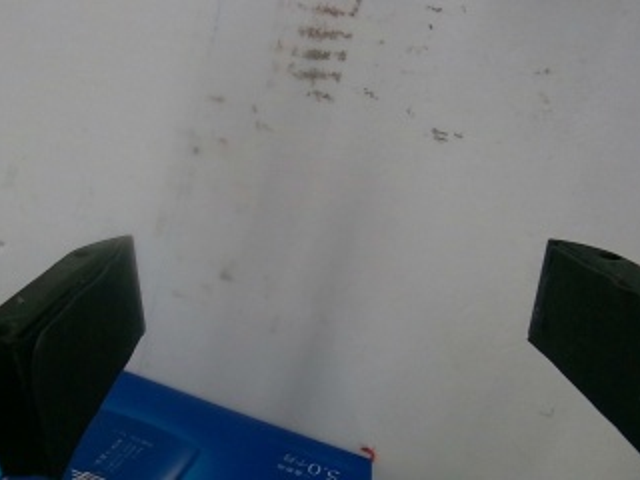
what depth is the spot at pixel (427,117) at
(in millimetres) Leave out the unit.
236

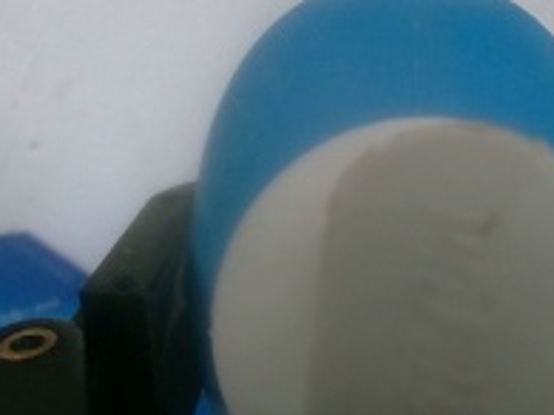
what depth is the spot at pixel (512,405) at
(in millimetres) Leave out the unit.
66

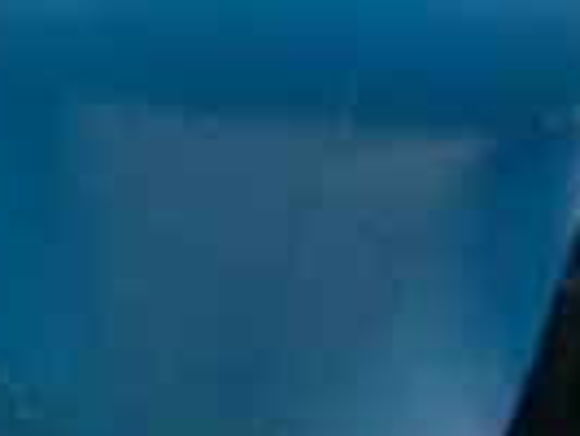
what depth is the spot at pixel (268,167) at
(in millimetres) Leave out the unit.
51

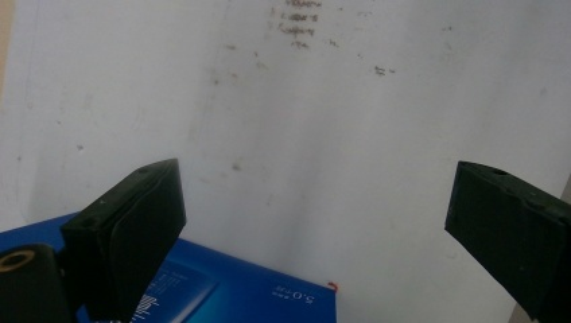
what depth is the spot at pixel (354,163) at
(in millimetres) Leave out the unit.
244

